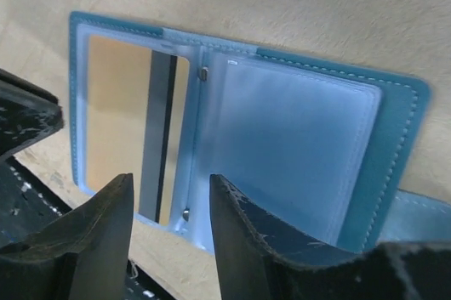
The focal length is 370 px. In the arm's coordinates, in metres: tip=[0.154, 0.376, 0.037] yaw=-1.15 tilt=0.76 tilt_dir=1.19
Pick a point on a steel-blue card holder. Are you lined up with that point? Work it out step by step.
Steel-blue card holder: pixel (386, 96)
Spot straight below the gripper: (201, 164)
Error right in the image ≈ 0.069 m
Error up in the image ≈ 0.041 m
Image right, in the arm's axes = (cos(yaw), sin(yaw)) = (cos(-1.15), sin(-1.15)) = (0.408, -0.913)
Image up, in the arm's axes = (-sin(yaw), cos(yaw)) = (0.913, 0.408)
Move = error right × image right + error up × image up = 0.069 × (0.408, -0.913) + 0.041 × (0.913, 0.408) = (0.066, -0.046) m
Goal = tip + move = (0.154, 0.376) + (0.066, -0.046) = (0.220, 0.330) m
Distance to move = √(0.066² + (-0.046)²) = 0.080 m
Lined up (within 0.02 m)? 0.080 ≥ 0.02, so no
